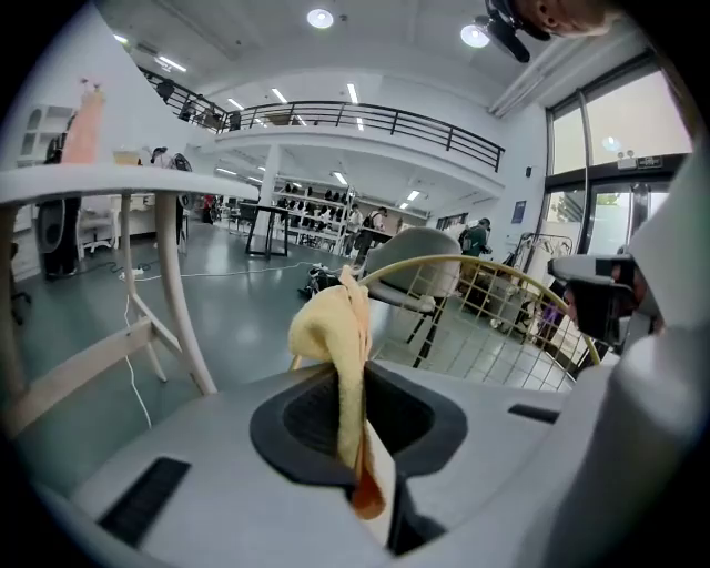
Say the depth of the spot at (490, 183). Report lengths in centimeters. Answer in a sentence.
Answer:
From the viewpoint of this photo, the spot at (490, 183) is 272.7 cm away.
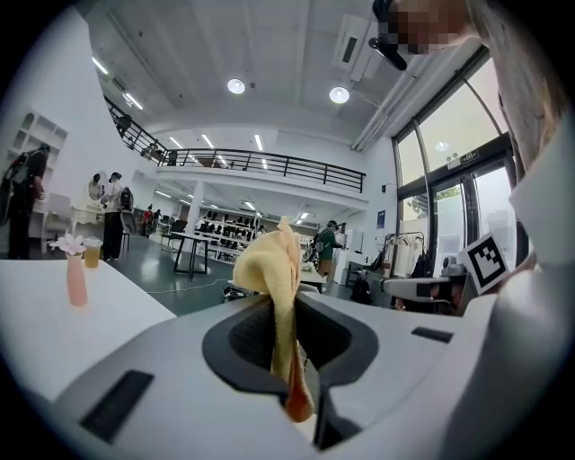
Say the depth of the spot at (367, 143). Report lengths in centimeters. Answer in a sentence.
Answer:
From the viewpoint of this photo, the spot at (367, 143) is 385.9 cm away.
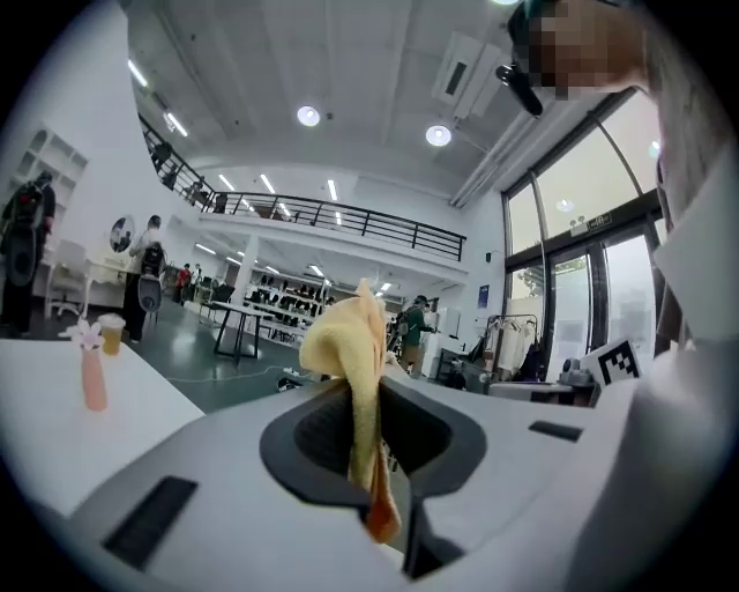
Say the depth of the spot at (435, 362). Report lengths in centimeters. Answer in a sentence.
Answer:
From the viewpoint of this photo, the spot at (435, 362) is 361.6 cm away.
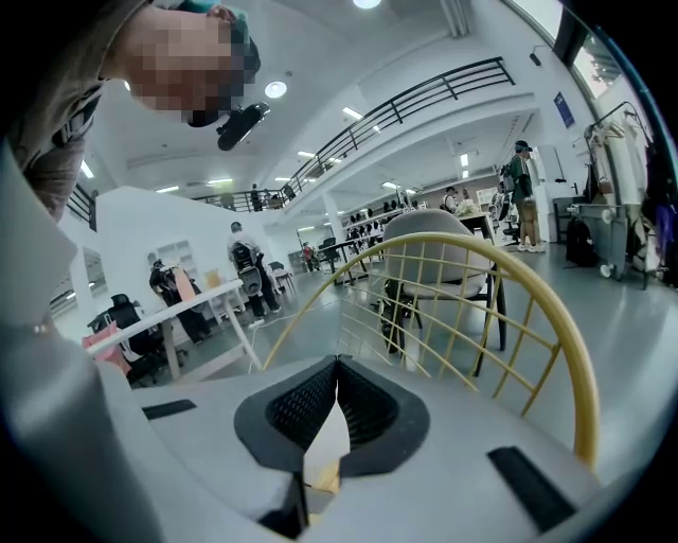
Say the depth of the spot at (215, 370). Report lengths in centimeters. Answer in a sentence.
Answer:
From the viewpoint of this photo, the spot at (215, 370) is 52.6 cm away.
